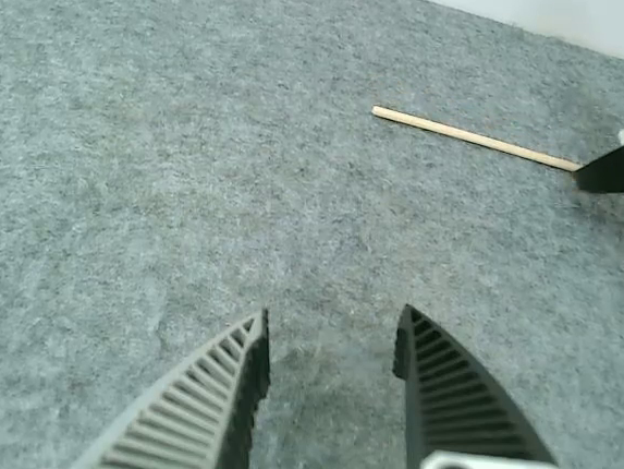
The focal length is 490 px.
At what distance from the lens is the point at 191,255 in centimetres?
21.6

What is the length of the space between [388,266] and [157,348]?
0.113 m

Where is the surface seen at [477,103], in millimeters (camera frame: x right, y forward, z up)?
(115, 345, 91)

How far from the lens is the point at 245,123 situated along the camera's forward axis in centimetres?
27.5

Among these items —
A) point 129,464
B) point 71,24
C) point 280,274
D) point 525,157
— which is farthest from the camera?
point 525,157

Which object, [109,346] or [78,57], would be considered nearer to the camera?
[109,346]

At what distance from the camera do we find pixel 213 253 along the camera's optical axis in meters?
0.219

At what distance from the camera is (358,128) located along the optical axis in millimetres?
298

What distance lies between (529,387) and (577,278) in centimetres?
8.0

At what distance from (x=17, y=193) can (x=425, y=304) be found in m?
0.188

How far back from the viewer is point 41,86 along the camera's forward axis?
0.253 m

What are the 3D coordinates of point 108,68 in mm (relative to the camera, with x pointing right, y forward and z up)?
(-112, 273, 91)

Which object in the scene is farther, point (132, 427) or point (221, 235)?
point (221, 235)

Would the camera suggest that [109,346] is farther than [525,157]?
No

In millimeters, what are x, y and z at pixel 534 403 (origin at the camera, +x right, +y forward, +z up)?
(98, 217, -74)

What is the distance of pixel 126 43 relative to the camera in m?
0.289

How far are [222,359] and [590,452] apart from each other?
0.184 m

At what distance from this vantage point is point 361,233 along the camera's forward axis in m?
0.249

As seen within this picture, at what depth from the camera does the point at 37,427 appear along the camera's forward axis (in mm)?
165

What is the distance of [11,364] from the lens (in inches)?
6.84

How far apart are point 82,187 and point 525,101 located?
0.993 feet

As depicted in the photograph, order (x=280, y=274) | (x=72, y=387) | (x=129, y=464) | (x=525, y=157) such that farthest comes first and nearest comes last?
(x=525, y=157), (x=280, y=274), (x=72, y=387), (x=129, y=464)

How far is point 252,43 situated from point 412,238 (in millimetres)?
168
